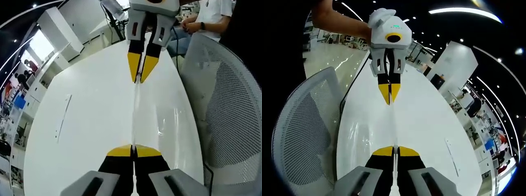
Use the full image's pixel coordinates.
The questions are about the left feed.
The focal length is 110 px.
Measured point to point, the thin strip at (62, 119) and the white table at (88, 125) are 23 cm apart.
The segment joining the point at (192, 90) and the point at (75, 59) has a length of 436 cm.
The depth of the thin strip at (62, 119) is 49 cm.
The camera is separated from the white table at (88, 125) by 40 cm.
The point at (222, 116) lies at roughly 18 cm from the camera.
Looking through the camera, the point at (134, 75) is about 20 cm away.
